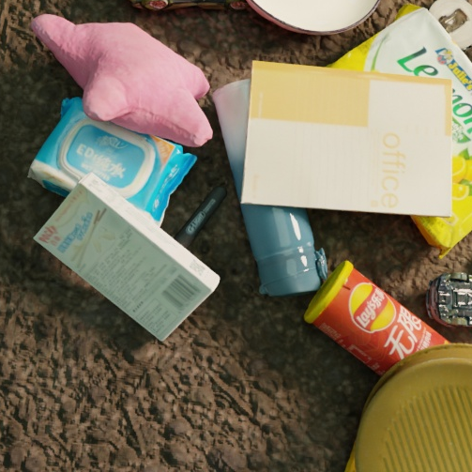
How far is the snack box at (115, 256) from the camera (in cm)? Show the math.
Edge pixels: (61, 203), (193, 310)
True size parallel to the image plane ≈ 15.8 cm
Size in the image = sqrt((193 - 61)^2 + (310 - 203)^2) = 170 px
Focal length ≈ 860 px
Depth = focal length * true size / size in the image = 860 * 15.8 / 170 = 79.9 cm
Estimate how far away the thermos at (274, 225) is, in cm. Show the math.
Edge pixels: (242, 79), (295, 294)
True size parallel to the image plane ≈ 22.2 cm
Size in the image = sqrt((295 - 242)^2 + (294 - 79)^2) = 221 px
Depth = focal length * true size / size in the image = 860 * 22.2 / 221 = 86.4 cm
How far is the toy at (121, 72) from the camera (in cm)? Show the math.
Edge pixels: (34, 33), (209, 86)
True size parallel to the image plane ≈ 17.6 cm
Size in the image = sqrt((209 - 34)^2 + (86 - 33)^2) = 183 px
Depth = focal length * true size / size in the image = 860 * 17.6 / 183 = 82.7 cm
